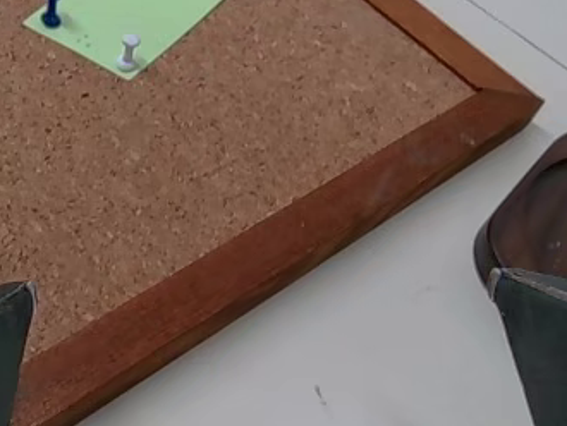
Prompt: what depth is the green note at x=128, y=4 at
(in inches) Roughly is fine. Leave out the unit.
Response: 10

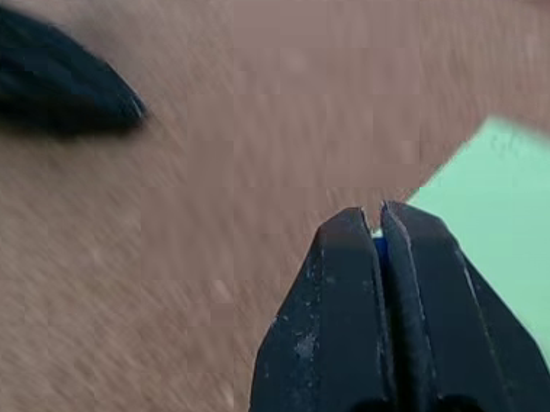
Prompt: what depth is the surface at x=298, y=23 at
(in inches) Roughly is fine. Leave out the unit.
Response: 8

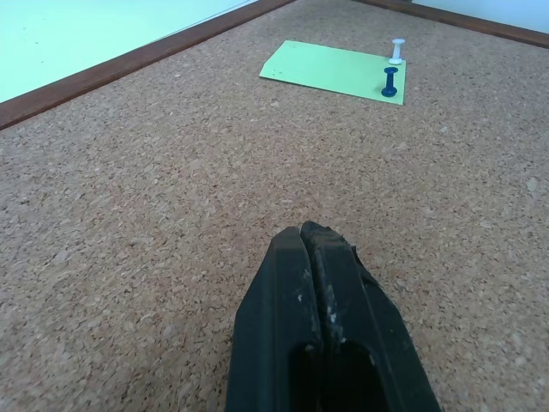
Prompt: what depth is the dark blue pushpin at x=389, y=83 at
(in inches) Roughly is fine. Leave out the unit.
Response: 6

